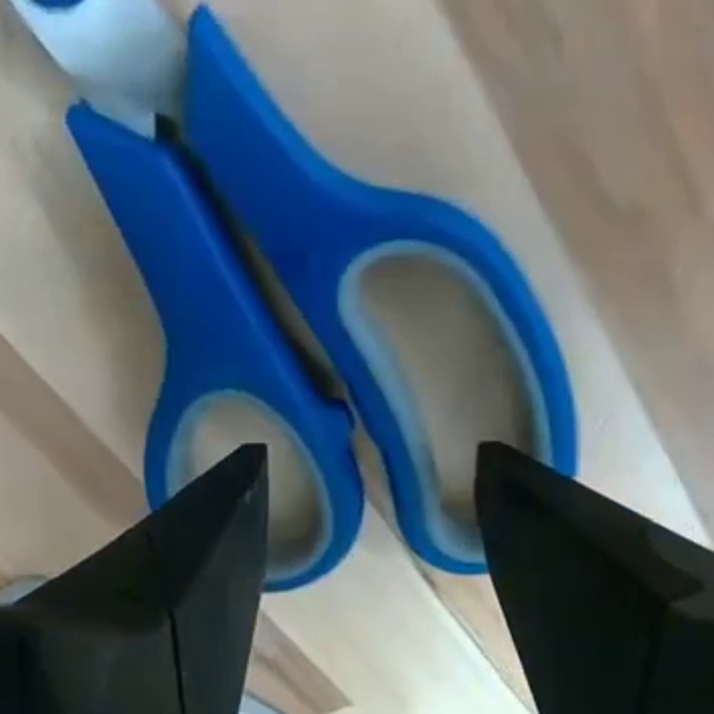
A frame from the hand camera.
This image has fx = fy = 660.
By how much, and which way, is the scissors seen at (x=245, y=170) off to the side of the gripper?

For the scissors seen at (x=245, y=170): 2.1 cm to the left.

